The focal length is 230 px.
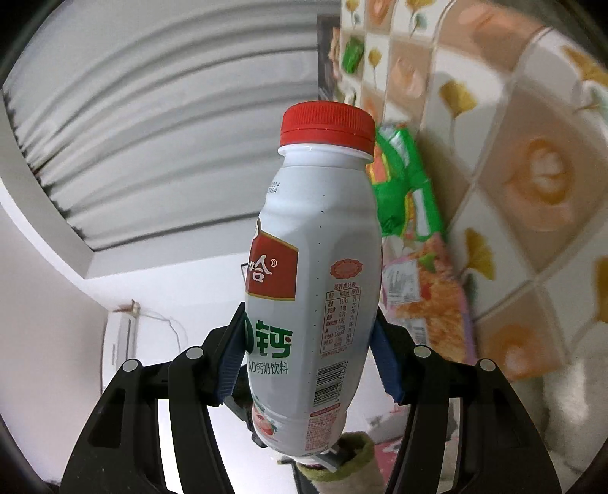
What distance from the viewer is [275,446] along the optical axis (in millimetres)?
105

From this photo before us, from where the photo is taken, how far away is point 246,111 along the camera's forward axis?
3.228 ft

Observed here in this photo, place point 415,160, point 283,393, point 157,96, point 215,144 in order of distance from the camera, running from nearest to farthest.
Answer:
1. point 283,393
2. point 415,160
3. point 157,96
4. point 215,144

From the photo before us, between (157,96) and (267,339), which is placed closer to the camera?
(267,339)

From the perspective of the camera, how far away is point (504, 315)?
18.3 cm

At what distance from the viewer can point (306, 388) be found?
0.285ft

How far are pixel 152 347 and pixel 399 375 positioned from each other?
261.3 cm

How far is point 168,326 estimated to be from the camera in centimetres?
203.6

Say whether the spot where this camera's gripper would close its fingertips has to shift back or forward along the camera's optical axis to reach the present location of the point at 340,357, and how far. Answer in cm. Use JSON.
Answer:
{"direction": "back", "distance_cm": 3.8}

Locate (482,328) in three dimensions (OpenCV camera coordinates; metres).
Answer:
(0.215, 0.091, 0.221)

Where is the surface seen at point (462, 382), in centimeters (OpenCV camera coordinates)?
(5.4, 4.5, 6.0)

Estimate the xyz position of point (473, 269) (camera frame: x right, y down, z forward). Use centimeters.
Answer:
(19.2, 1.7, 22.3)

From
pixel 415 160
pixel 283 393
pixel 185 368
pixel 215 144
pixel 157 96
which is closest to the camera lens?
pixel 185 368

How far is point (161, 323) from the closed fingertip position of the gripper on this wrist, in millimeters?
2575

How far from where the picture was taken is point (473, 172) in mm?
184

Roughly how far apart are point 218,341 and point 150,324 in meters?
2.686

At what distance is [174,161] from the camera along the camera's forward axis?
3.730 feet

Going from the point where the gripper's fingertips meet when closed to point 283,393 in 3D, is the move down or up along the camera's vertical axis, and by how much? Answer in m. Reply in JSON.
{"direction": "down", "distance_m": 0.024}

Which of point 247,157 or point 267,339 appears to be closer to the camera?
point 267,339

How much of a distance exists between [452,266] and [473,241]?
0.180ft

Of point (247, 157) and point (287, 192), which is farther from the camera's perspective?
point (247, 157)

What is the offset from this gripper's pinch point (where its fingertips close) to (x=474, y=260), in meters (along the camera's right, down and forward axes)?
(0.188, -0.031, 0.089)

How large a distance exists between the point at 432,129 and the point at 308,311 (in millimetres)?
258

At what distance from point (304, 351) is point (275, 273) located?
0.033 m

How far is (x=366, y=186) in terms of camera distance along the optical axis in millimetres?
89

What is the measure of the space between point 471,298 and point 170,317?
2.549 meters

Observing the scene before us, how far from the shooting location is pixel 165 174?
1191mm
